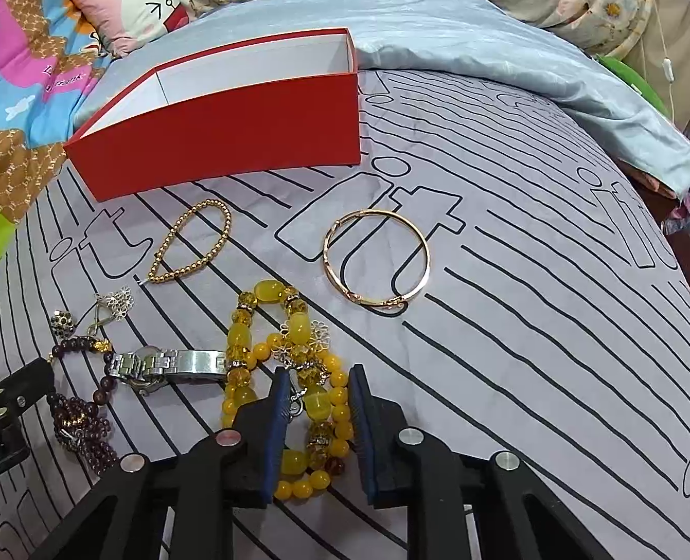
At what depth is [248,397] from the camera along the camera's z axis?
119mm

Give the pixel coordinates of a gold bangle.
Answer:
[378,262]

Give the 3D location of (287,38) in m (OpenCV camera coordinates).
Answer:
(-0.053, -0.256, 0.260)

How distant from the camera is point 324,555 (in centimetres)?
8.5

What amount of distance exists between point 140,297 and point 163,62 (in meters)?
0.45

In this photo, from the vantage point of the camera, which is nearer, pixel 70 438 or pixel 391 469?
pixel 391 469

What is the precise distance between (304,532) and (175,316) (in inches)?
4.67

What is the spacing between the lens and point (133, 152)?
0.18m

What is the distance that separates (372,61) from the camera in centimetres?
31.1

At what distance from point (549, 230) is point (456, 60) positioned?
27.0 centimetres

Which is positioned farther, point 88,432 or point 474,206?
point 474,206

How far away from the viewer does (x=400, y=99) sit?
26.8cm

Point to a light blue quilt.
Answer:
(499,46)

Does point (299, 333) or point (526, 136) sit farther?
point (526, 136)

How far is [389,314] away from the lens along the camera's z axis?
0.14 meters

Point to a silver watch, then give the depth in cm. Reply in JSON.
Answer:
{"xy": [164, 365], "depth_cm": 11.8}

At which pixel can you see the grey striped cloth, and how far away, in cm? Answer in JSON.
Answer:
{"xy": [525, 344], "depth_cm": 12.9}

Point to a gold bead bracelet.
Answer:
(195,247)

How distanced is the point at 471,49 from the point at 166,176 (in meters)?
0.40

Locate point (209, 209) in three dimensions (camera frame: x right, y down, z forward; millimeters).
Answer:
(-85, -46, 187)

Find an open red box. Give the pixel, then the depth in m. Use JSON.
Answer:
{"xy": [236, 118], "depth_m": 0.169}

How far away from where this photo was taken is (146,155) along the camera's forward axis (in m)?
0.18

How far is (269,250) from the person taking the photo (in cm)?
16.5
